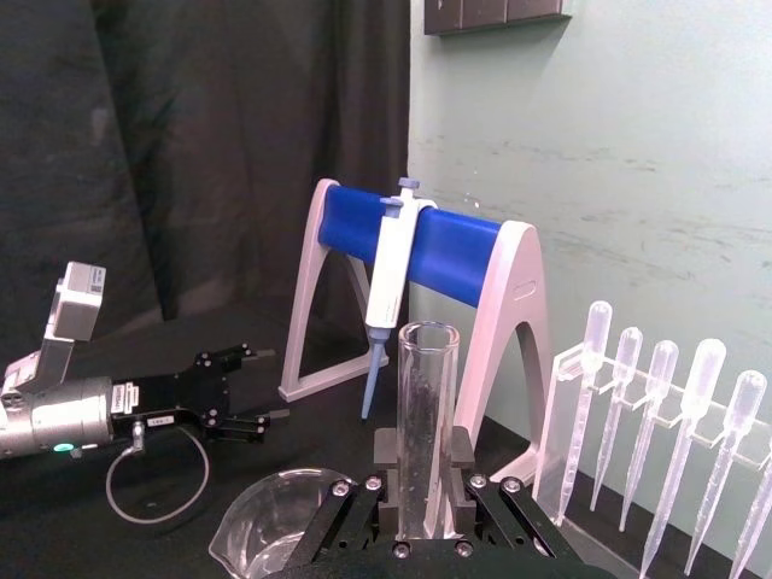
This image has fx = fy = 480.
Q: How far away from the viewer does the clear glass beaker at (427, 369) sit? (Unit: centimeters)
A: about 10.9cm
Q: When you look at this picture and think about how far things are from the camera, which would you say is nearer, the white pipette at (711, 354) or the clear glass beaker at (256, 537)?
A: the white pipette
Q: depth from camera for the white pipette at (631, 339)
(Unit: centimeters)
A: about 31.1cm
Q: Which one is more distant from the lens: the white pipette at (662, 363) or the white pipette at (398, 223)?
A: the white pipette at (398, 223)
